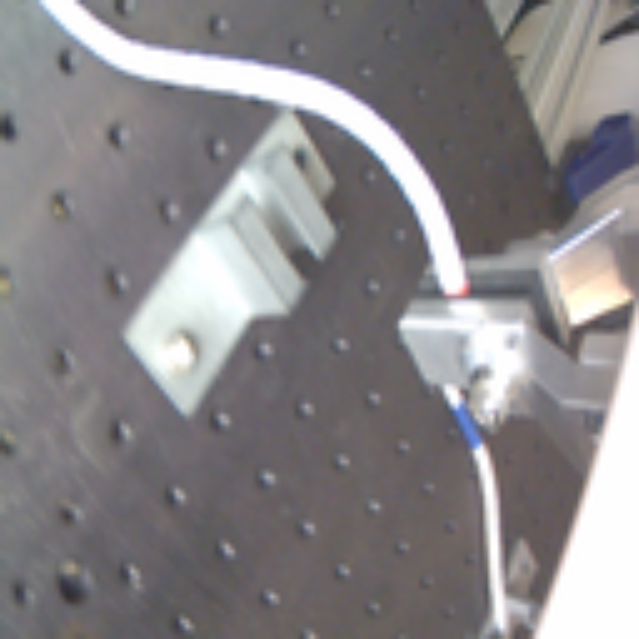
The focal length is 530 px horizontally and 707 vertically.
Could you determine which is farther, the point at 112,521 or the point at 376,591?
the point at 376,591

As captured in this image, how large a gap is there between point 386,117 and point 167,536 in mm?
154

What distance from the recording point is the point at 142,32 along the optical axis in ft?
0.52

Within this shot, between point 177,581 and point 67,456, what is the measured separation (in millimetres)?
49

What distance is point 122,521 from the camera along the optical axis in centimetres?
15.4

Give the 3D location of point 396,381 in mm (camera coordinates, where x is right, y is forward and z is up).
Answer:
(34, 224, -19)

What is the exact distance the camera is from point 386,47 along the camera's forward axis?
0.22 meters

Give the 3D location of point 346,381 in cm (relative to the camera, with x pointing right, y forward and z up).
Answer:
(1.2, 20.8, -1.7)

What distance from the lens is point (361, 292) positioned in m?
0.21

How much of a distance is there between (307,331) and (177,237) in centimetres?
5.6

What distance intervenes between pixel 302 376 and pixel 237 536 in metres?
0.05

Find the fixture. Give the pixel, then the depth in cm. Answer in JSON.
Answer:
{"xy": [237, 267], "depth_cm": 16.3}

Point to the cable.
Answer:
(401, 162)

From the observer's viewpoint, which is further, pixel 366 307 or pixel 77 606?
pixel 366 307

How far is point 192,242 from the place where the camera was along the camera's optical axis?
16.7 centimetres

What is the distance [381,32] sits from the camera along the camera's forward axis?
0.22 metres

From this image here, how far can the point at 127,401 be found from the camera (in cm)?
15.6

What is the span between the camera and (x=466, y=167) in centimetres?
25.5

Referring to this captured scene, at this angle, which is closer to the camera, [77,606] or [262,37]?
[77,606]
